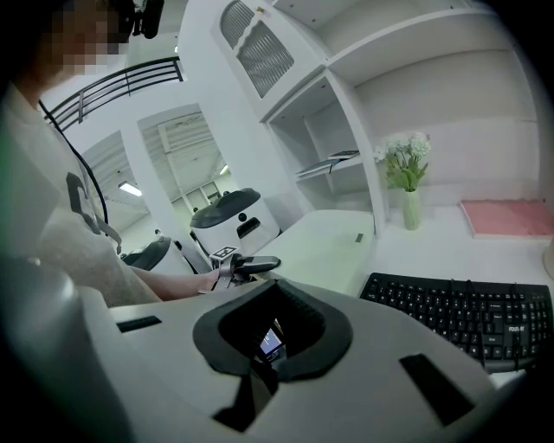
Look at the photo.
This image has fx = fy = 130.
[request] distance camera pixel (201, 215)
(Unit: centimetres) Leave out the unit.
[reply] 74.0
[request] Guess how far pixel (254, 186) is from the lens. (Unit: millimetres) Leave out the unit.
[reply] 1231
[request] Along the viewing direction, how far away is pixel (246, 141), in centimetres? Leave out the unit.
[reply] 96.5
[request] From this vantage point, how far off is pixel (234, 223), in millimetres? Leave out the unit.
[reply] 747
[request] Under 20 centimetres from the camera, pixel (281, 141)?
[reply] no
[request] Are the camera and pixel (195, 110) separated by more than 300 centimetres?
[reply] no
